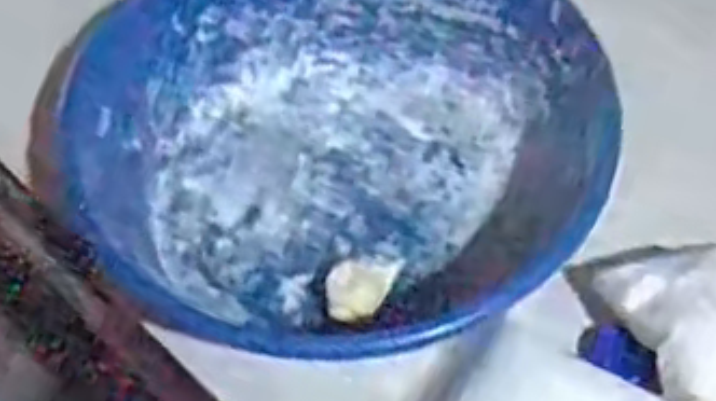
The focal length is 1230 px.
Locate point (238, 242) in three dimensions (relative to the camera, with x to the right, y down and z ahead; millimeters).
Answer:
(-61, 21, 628)

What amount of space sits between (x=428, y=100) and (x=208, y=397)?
0.683ft

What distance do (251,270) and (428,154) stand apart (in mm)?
117

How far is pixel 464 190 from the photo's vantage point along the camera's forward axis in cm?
64.1

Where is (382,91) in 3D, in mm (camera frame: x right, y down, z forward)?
(14, -61, 685)

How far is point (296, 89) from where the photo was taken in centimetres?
68.7

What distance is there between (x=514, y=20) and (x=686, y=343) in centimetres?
20.7

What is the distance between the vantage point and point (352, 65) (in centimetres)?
69.2

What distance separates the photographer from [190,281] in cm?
61.5

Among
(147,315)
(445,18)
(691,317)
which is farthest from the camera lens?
(445,18)

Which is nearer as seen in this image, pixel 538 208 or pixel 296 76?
pixel 538 208

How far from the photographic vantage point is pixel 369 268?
598 mm

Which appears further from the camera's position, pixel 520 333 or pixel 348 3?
pixel 348 3

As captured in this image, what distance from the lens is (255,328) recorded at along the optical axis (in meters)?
0.601

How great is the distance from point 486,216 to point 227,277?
0.443 feet

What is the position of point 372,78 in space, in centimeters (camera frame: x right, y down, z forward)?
(0.8, -6.8, 68.7)

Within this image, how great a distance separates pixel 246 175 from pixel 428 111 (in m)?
0.107

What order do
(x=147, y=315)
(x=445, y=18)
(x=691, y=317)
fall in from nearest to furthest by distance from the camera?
(x=691, y=317) → (x=147, y=315) → (x=445, y=18)

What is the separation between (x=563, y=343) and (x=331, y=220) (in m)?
0.137

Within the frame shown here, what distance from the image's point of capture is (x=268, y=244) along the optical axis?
0.627 meters

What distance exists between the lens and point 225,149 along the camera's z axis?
0.661 m

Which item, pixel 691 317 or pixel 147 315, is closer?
pixel 691 317

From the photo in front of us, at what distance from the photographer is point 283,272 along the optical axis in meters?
0.619
